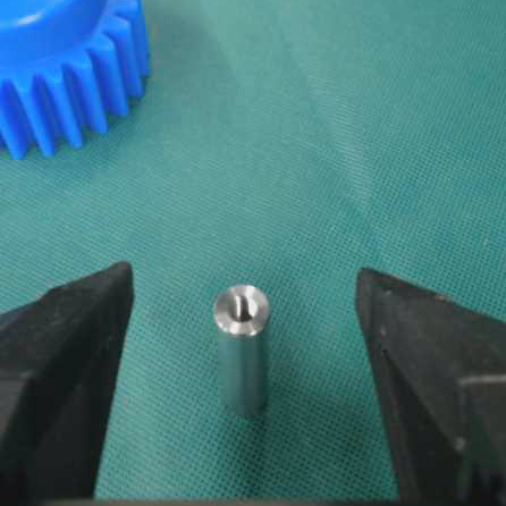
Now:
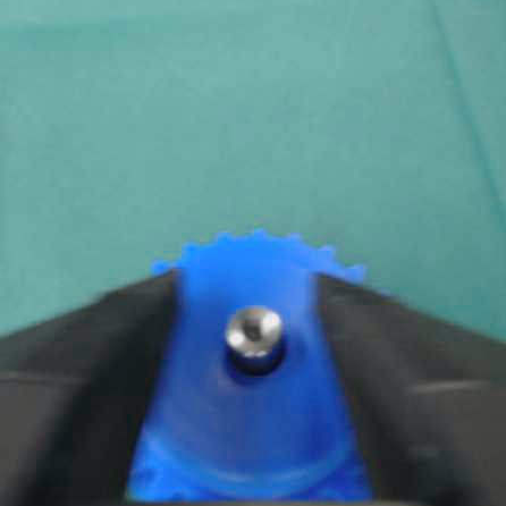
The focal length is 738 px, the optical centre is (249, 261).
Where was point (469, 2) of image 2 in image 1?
out of view
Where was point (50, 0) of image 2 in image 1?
out of view
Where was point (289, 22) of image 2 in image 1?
out of view
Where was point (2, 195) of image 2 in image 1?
out of view
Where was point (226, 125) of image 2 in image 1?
out of view
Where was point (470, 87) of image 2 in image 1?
out of view
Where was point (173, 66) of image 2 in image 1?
out of view
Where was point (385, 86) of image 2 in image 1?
out of view
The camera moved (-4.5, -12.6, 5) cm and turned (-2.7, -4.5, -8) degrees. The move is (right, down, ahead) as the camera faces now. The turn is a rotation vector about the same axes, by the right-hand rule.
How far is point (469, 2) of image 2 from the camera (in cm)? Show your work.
Match in image 1: out of view, so can't triangulate
Depth ≈ 27.7 cm
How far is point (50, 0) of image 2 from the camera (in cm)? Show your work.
Match in image 1: out of view, so can't triangulate
Depth ≈ 27.7 cm
